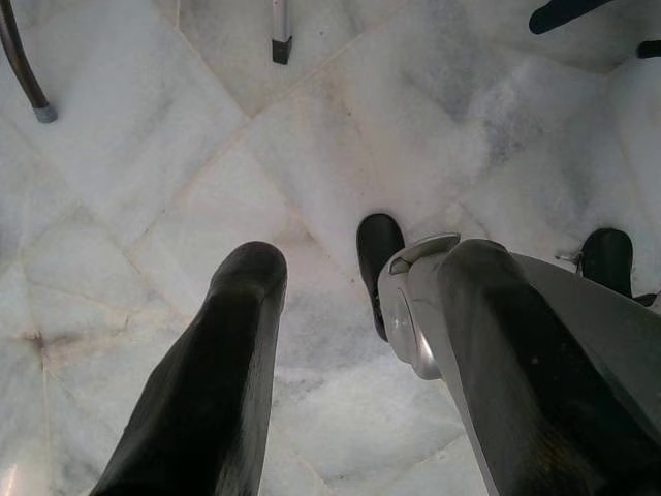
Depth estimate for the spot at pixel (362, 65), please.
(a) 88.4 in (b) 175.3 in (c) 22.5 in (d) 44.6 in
c
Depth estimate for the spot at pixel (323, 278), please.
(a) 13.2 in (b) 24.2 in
b
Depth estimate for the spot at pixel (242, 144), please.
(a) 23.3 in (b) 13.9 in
a
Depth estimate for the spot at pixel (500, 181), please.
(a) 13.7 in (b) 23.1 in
b
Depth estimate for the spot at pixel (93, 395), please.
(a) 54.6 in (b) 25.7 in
b
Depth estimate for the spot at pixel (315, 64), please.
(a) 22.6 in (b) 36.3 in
a
